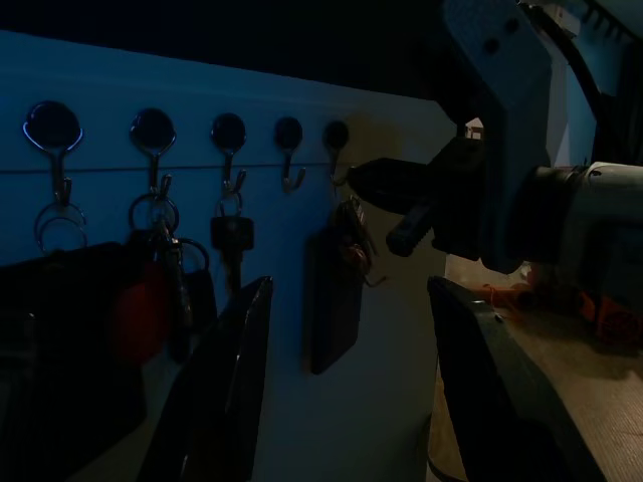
### Quick one: depth of pixel (227, 324)? Roughly is fine.
I'd say 8 cm.

### Depth reading at pixel (476, 163)? Roughly is fine.
20 cm or so.

### Quick one: depth of pixel (401, 224)? Roughly is fine.
It's roughly 19 cm from the lens.

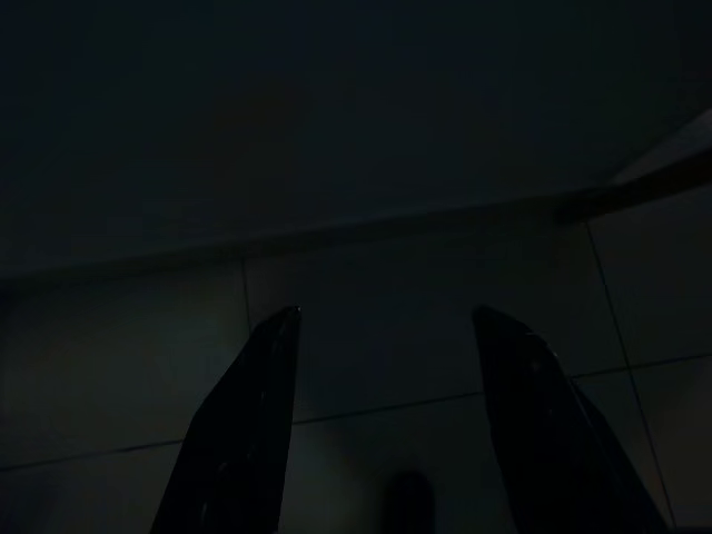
### Quick one: depth of pixel (614, 201)? Roughly is fine.
I'd say 65 cm.

### Depth reading at pixel (527, 330)? Roughly is fine.
9 cm or so.

### Quick one: depth of pixel (634, 171)? Roughly is fine.
It's roughly 69 cm from the lens.

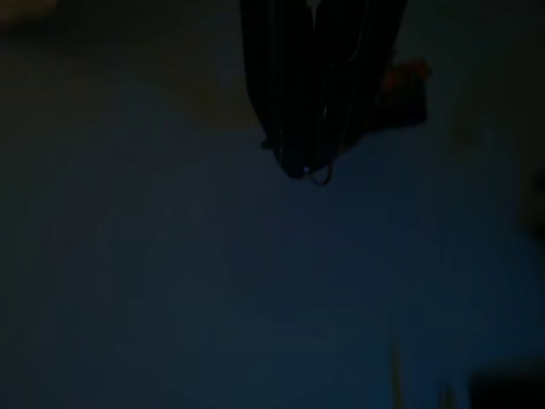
### Quick one: depth of pixel (273, 39)? Roughly is fine.
I'd say 7 cm.

### Depth reading at pixel (318, 168)? Roughly is fine.
10 cm or so.

### Quick one: depth of pixel (274, 91)? Roughly is fine.
It's roughly 7 cm from the lens.

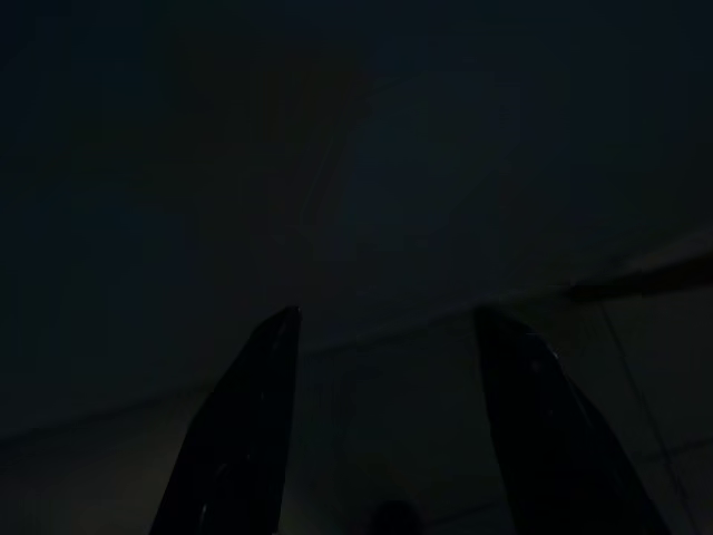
### Quick one: depth of pixel (539, 371)? Roughly is fine.
I'd say 8 cm.

### Depth reading at pixel (632, 408)? Roughly is fine.
68 cm or so.

### Quick one: depth of pixel (204, 513)? Roughly is fine.
It's roughly 6 cm from the lens.

